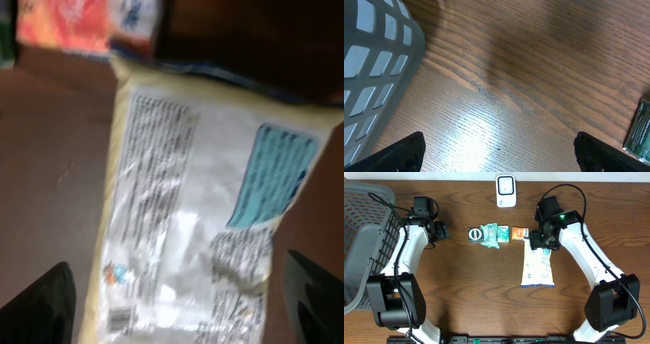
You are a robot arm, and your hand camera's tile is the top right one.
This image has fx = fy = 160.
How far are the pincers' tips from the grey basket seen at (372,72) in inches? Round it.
4
